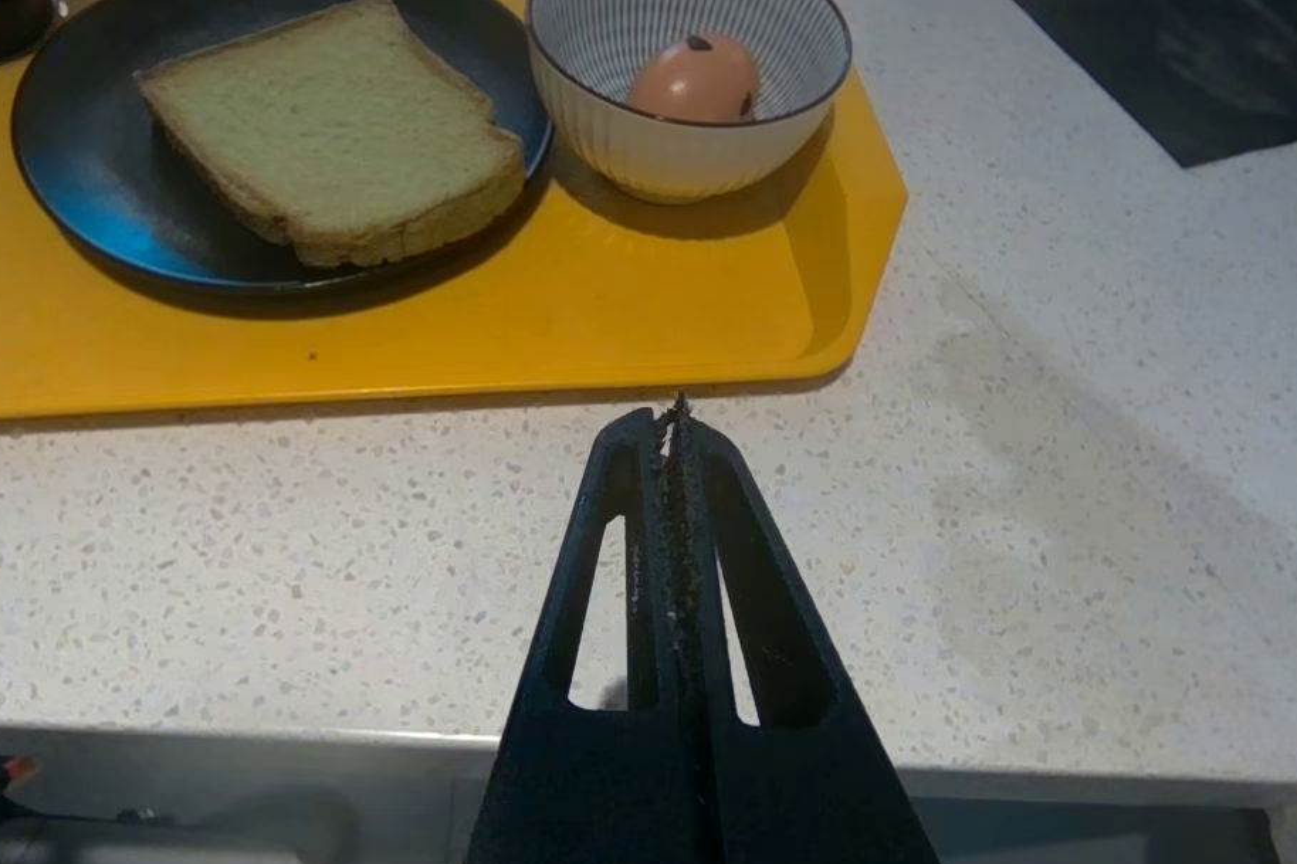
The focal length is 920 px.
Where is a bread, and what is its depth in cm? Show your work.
Pixel: (351, 151)
Opposite edges: (211, 185), (481, 92)
Span in pixels = sqrt((481 - 211)^2 + (185 - 92)^2) = 286 px
Real span ≈ 10.0 cm
Distance from the camera = focal length * real span / span in pixels = 920 * 10.0 / 286 = 32.2 cm
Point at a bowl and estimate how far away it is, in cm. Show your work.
Pixel: (603, 20)
Opposite edges: (539, 89), (837, 89)
Span in pixels = 837 - 539 = 298 px
Real span ≈ 10.7 cm
Distance from the camera = focal length * real span / span in pixels = 920 * 10.7 / 298 = 33.0 cm
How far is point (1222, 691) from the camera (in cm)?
28.0
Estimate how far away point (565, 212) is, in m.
0.361
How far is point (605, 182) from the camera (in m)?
0.369
